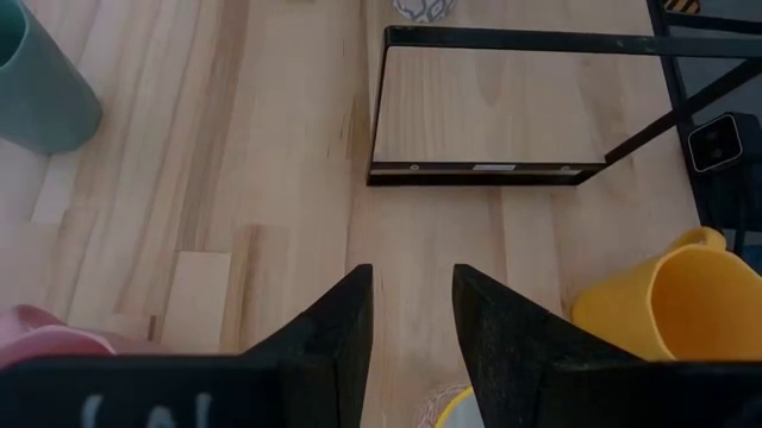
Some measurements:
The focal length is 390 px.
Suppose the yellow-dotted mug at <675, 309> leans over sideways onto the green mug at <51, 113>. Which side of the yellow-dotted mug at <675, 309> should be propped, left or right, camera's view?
left
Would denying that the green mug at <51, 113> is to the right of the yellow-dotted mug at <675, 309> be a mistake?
no
